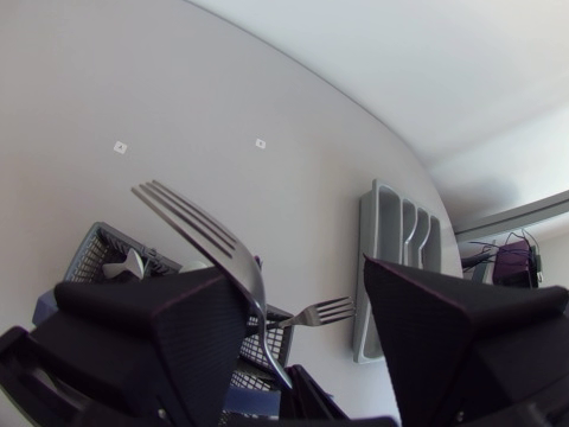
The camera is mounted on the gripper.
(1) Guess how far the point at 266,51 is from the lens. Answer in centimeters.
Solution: 51.6 cm
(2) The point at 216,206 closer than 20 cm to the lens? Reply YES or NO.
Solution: NO
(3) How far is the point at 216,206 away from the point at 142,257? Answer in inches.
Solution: 7.1 in
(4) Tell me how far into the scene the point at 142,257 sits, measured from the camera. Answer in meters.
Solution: 0.209 m
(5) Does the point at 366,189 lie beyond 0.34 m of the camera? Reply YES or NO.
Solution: YES
